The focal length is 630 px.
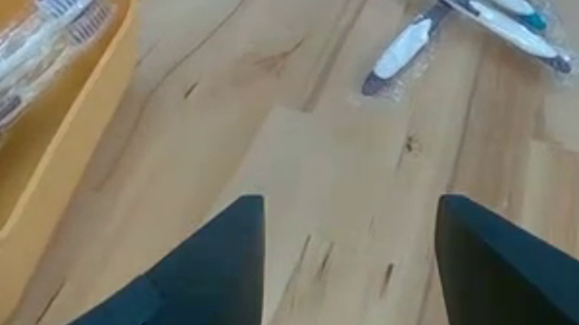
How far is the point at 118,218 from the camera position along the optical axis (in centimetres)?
27.8

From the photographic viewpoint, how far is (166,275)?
74mm

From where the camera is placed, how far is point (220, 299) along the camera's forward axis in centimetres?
7.0

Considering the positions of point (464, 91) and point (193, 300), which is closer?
point (193, 300)

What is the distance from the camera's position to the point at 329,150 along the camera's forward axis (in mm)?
309

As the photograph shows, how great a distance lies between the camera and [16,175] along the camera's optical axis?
27.9 cm

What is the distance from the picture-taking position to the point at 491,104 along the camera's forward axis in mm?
334

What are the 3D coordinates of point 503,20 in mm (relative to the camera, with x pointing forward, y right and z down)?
(365, 128, -85)

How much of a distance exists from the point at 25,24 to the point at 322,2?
181 mm

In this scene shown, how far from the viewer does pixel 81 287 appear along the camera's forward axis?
0.256 meters

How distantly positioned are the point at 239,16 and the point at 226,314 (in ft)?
1.060

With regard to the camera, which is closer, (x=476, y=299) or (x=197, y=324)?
(x=197, y=324)

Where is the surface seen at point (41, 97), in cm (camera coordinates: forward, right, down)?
(29.4, -11.7, -3.1)

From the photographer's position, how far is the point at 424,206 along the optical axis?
289 millimetres

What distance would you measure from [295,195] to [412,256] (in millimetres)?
59

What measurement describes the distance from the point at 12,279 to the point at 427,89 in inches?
8.80

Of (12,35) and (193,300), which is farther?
(12,35)

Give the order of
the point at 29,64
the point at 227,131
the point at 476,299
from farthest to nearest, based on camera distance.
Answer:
the point at 227,131 → the point at 29,64 → the point at 476,299

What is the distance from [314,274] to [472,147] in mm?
110

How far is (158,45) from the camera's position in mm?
356

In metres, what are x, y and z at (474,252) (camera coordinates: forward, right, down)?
(0.088, 0.026, 0.013)

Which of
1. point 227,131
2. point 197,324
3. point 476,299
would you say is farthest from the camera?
point 227,131

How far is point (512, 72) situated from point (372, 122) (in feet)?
0.317
